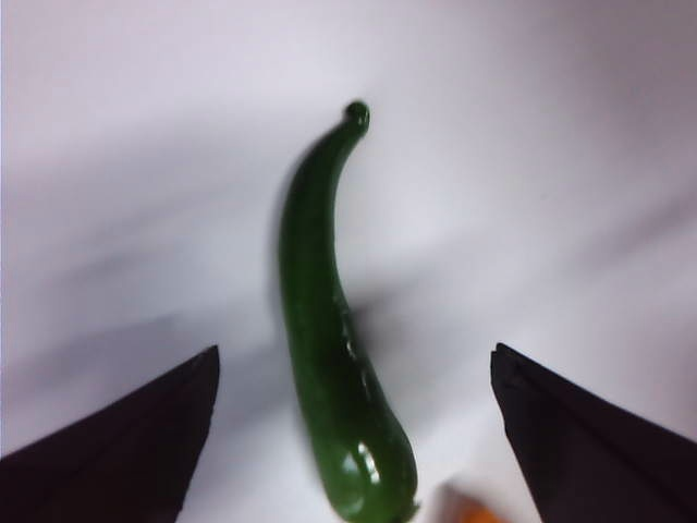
In the comparison between the spot at <636, 106> and the spot at <314, 414>, the closer to the camera is the spot at <314, 414>.
The difference in camera distance, the spot at <399, 406> minus the dark green cucumber at pixel <328, 339>, is 3 centimetres.
From the lens, the spot at <37, 196> is about 20 centimetres away.
